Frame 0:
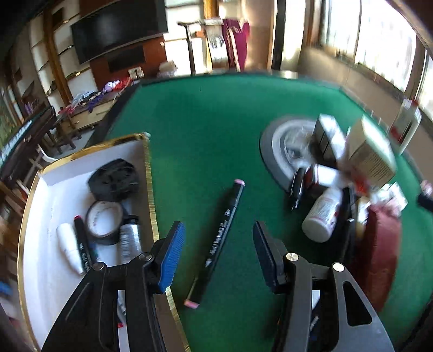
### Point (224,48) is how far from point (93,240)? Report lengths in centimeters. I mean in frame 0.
~115.4 cm

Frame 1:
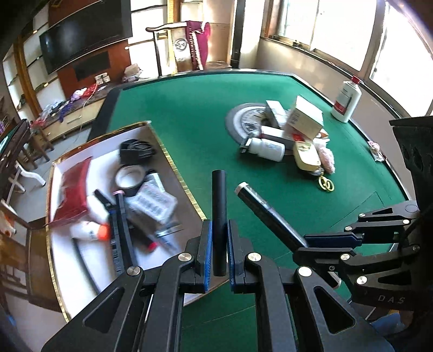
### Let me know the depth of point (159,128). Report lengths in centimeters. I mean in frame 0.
About 28.6 cm from the camera.

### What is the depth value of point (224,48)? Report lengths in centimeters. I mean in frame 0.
80.5 cm from the camera.

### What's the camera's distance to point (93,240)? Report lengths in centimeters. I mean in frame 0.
Depth: 15.4 cm.

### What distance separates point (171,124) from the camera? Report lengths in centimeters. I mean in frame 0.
The camera is 29.3 cm from point (171,124).

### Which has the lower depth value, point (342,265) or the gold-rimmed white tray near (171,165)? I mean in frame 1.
Point (342,265) sits closer.

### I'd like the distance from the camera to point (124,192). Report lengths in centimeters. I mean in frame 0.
17.8 cm.

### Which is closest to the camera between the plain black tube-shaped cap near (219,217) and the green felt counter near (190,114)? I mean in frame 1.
The plain black tube-shaped cap is closer to the camera.

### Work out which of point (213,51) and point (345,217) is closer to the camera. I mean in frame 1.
Point (345,217) is closer to the camera.

